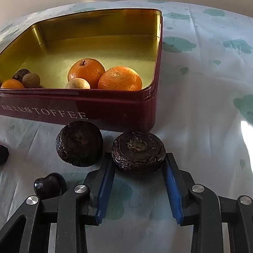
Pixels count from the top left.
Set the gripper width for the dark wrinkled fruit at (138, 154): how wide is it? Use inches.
1.4 in

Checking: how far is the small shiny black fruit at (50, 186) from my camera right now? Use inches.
3.9 in

